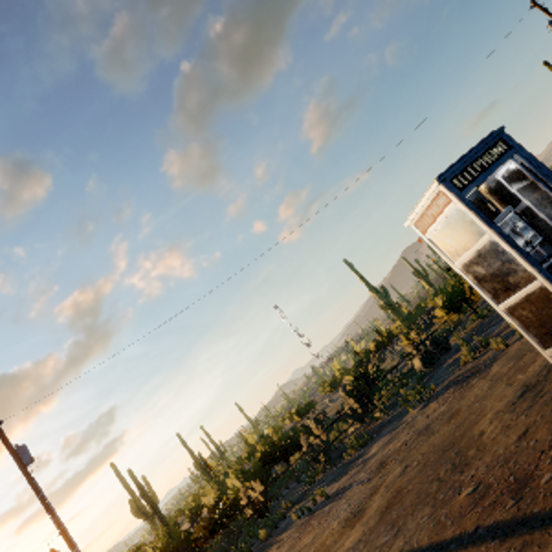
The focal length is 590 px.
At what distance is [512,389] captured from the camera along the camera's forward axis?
33.1 ft

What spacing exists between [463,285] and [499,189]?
2597 cm

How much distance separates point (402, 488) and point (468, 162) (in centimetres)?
607

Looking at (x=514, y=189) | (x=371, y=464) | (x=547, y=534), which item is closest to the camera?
(x=547, y=534)

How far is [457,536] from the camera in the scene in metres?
6.49

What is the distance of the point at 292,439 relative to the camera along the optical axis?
99.7ft

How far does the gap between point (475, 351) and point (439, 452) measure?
7.23 meters

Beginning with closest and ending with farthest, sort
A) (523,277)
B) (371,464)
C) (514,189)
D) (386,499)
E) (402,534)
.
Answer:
(523,277) → (514,189) → (402,534) → (386,499) → (371,464)

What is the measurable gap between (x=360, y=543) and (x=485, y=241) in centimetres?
531

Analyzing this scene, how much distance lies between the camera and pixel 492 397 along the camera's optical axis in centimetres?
1081

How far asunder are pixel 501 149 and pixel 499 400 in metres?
5.48

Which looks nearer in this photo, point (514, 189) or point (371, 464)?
point (514, 189)

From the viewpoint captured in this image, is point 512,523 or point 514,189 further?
point 514,189

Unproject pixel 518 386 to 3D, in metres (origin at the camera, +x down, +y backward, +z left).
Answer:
(1.69, -10.02, -3.85)

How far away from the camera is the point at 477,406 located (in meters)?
11.1

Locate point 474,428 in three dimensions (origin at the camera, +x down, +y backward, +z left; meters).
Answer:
(2.36, -9.98, -3.12)

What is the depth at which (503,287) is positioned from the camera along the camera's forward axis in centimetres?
611

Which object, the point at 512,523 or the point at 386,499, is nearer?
the point at 512,523

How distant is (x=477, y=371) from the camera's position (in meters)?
14.0

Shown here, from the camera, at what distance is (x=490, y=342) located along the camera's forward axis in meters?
15.5

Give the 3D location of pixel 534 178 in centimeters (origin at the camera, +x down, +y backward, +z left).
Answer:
(-99, -591, -252)

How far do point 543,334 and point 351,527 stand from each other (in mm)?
5732

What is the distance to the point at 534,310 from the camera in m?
5.98
